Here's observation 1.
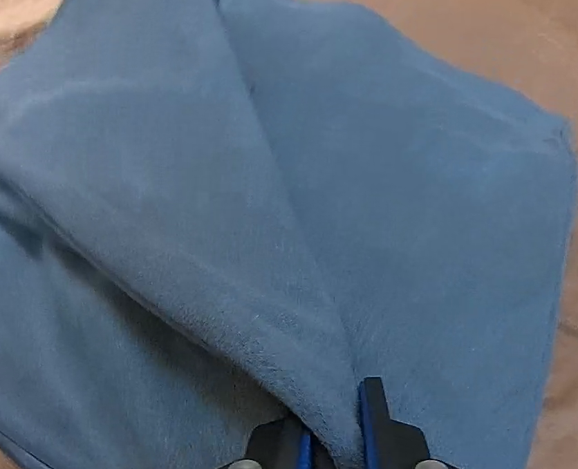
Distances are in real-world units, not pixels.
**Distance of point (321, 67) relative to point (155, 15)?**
0.097 meters

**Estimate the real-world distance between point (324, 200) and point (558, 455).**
0.198 meters

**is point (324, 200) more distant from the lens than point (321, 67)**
No

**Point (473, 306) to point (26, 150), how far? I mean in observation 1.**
0.213 meters

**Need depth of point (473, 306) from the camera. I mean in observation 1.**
0.176 meters

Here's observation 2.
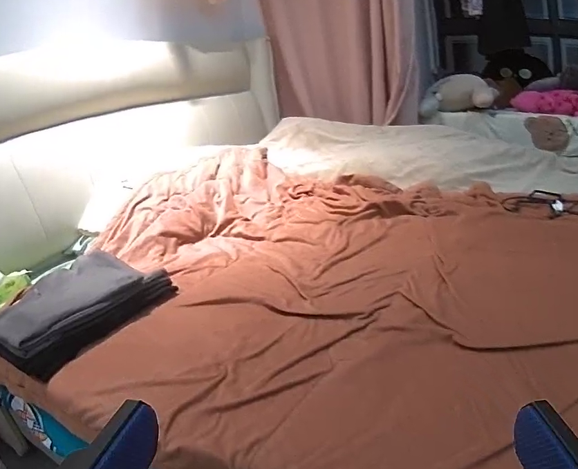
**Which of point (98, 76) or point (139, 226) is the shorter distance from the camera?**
Point (139, 226)

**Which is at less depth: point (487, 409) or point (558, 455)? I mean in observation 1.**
Point (487, 409)

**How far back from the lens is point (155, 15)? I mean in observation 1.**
0.212 meters

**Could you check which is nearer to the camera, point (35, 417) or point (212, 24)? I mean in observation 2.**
Point (35, 417)

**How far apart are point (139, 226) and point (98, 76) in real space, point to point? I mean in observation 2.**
0.605 meters

